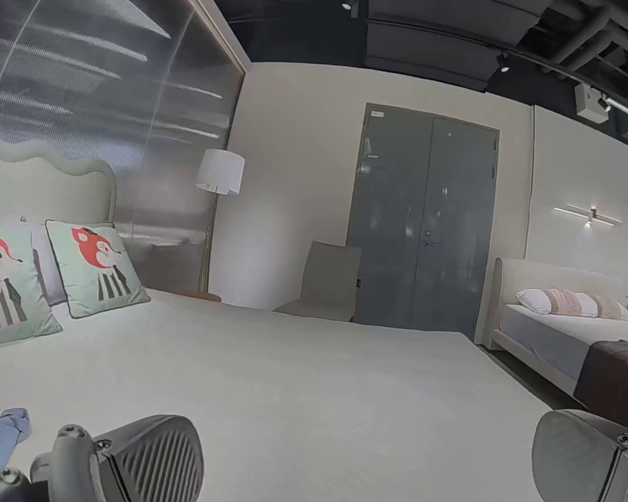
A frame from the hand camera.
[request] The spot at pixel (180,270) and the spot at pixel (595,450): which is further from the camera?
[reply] The spot at pixel (180,270)
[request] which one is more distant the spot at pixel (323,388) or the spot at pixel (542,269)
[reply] The spot at pixel (542,269)
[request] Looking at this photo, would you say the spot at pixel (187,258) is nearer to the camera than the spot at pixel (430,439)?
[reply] No
